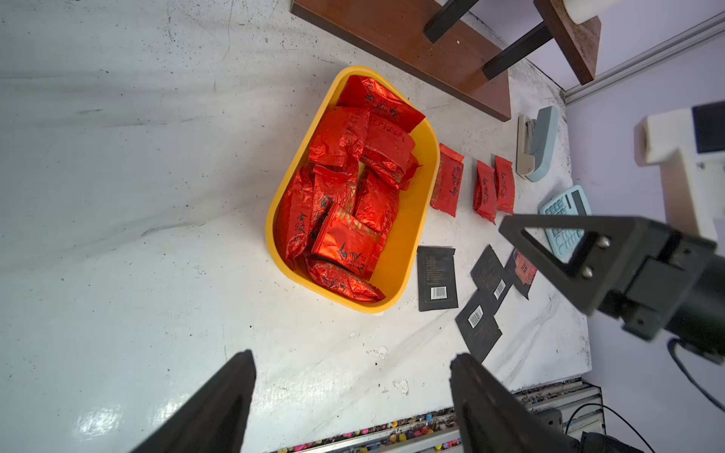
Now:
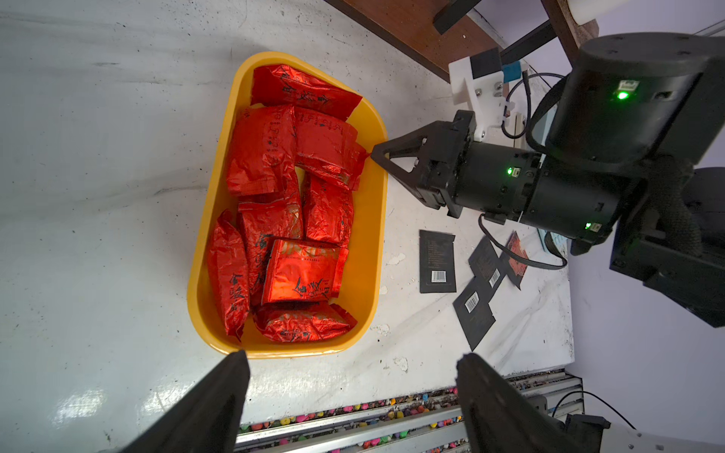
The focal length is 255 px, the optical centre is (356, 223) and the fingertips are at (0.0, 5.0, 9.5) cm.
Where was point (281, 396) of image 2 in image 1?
[276, 427]
